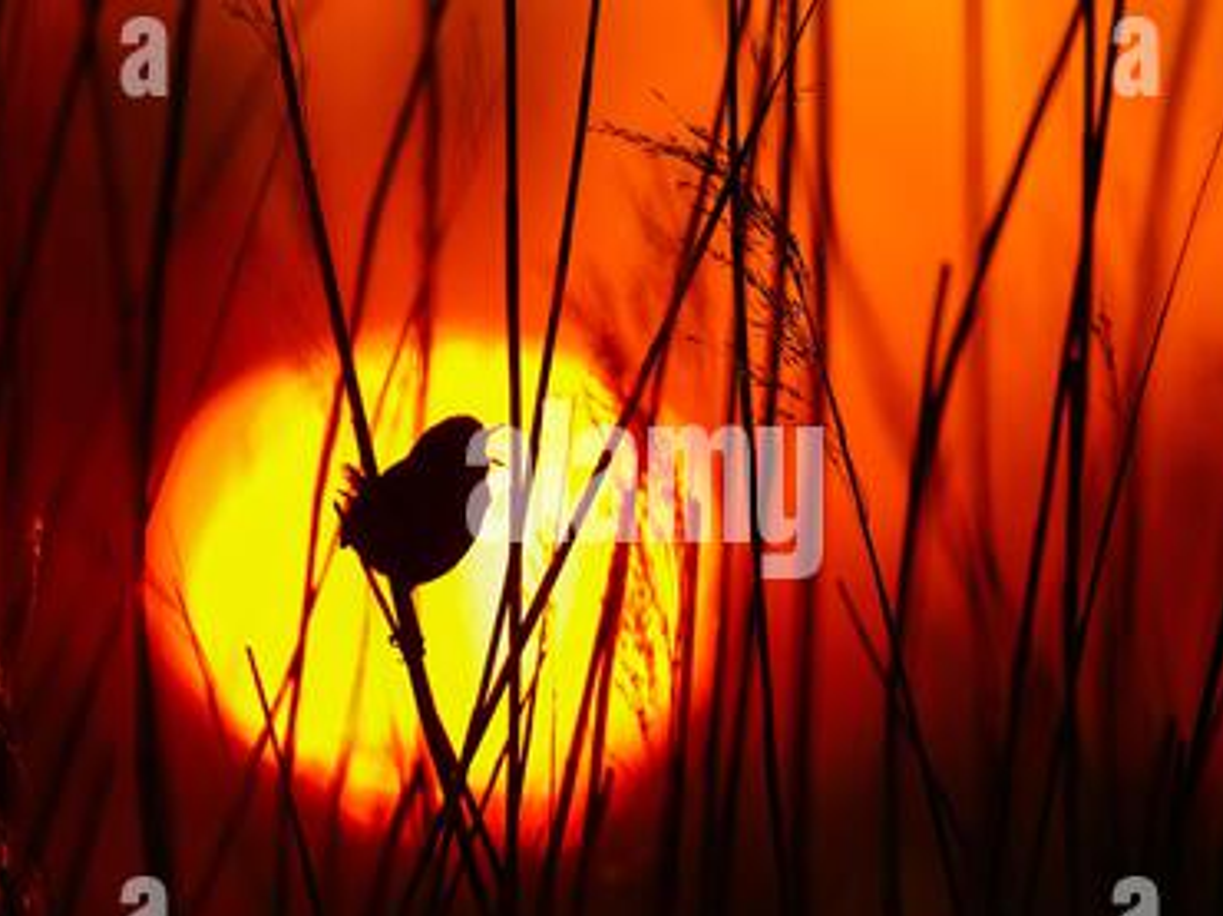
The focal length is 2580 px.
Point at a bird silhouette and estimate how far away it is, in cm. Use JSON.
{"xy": [418, 507], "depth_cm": 122.5}
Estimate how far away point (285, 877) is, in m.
1.27
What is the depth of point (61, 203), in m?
1.29
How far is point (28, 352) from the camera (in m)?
1.30
